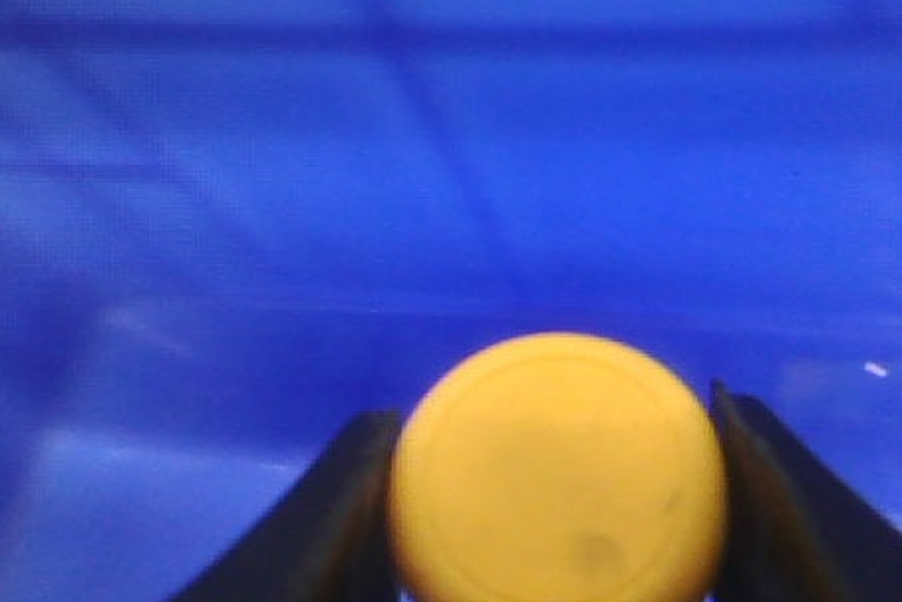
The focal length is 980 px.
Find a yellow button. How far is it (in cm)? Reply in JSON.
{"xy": [557, 519], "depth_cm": 10.0}
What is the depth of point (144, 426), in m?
0.268
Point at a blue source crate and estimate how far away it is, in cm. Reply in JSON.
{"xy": [777, 92], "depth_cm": 15.8}
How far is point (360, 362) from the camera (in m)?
0.266
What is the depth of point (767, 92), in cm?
15.9
